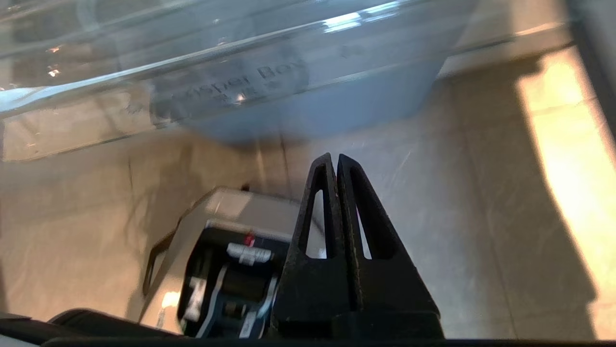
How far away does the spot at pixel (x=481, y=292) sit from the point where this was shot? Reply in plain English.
The range from the camera to the spot at pixel (x=481, y=292) is 37.9 inches.
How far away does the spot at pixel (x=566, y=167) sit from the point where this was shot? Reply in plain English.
The range from the camera to the spot at pixel (x=566, y=167) is 38.3 inches.
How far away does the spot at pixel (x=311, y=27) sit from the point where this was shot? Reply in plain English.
The range from the camera to the spot at pixel (x=311, y=27) is 17.5 inches.
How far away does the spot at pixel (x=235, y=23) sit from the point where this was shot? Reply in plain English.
The range from the camera to the spot at pixel (x=235, y=23) is 16.0 inches.
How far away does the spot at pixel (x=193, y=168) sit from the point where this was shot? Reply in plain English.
The range from the camera to the spot at pixel (x=193, y=168) is 45.9 inches.
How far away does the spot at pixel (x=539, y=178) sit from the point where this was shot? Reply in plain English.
The range from the camera to the spot at pixel (x=539, y=178) is 38.6 inches.
